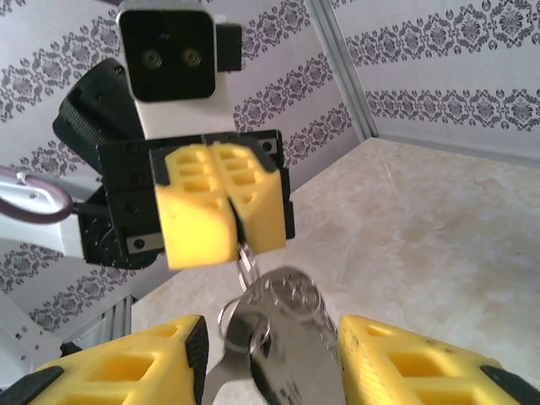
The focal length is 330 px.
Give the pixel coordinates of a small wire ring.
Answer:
(226, 325)

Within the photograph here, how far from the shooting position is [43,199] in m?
0.271

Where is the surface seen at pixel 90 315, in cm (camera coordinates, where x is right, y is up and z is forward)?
(-42.2, -25.8, 77.3)

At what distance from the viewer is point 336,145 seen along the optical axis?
2.868 ft

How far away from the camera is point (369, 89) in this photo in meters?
0.793

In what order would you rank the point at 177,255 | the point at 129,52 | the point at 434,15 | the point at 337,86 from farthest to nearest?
1. the point at 337,86
2. the point at 434,15
3. the point at 129,52
4. the point at 177,255

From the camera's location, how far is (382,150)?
76.0 centimetres

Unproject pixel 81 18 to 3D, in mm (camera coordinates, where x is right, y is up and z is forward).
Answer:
(-347, 345, 602)

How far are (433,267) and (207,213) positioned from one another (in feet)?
1.359

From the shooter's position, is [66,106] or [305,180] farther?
[305,180]

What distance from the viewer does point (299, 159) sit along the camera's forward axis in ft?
2.787

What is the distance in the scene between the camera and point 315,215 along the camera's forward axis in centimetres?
68.0

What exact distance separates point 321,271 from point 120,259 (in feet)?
1.129

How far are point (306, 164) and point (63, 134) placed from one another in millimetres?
668

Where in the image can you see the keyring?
(248, 261)

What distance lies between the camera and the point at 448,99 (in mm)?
609

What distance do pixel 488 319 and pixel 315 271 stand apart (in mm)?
252

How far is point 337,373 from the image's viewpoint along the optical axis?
4.69 inches

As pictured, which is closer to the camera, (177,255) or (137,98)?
(177,255)
